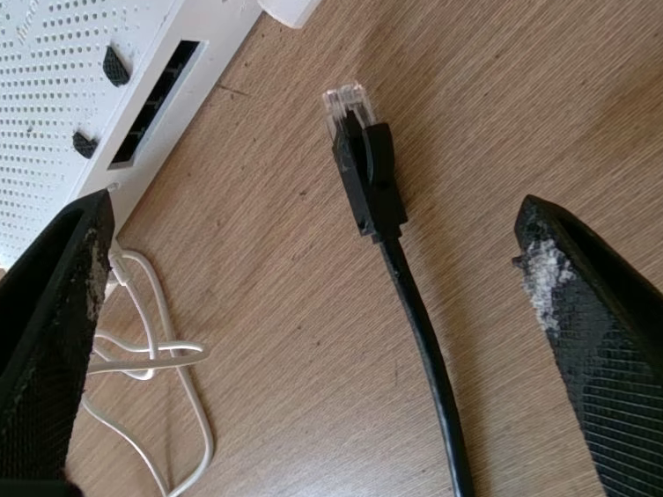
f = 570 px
distance from camera to pixel column 372, row 113?

About 0.154 m

Need to know the nearer one: pixel column 91, row 459 or pixel column 149, row 338.

Pixel column 149, row 338

Which is the far one, pixel column 289, row 291 or pixel column 562, row 410?

Pixel column 289, row 291

depth check: pixel column 130, row 453 beyond pixel column 465, row 303? Reply YES or NO.

YES

